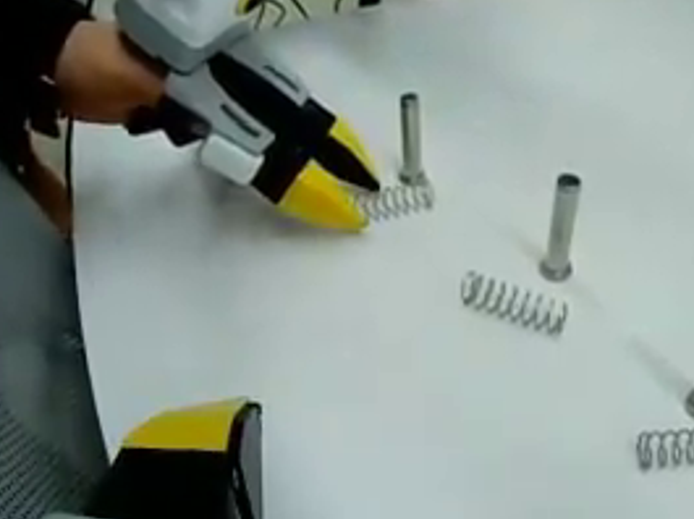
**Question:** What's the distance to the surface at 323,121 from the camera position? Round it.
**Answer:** approx. 0.33 metres

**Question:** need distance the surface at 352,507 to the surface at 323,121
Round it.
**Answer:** approx. 0.22 metres

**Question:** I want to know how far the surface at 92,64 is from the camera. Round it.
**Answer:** approx. 0.27 metres

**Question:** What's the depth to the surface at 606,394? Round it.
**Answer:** approx. 0.22 metres

